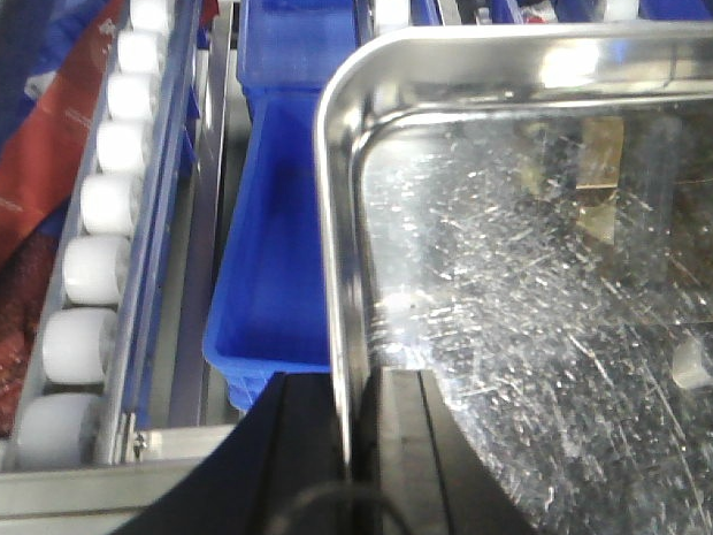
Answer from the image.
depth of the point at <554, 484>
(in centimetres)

16.1

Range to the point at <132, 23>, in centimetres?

34.9

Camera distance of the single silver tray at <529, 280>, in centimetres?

18.2

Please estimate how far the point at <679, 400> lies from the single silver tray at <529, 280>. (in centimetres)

5.7

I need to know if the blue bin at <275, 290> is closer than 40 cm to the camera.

No

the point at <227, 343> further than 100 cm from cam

No

